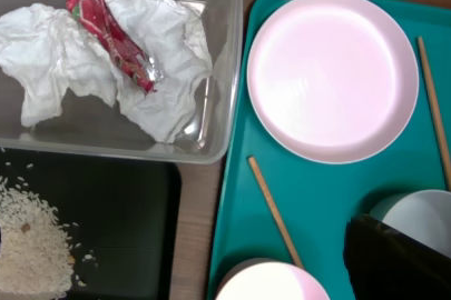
**Question:** How far the fingers are from the red packet, in centimetres? A rough figure will do. Format: JSON
**Answer:** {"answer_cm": 29}

**Question:** How far the fingers are from the black tray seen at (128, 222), in centimetres? A rough figure will do. Format: JSON
**Answer:** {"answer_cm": 31}

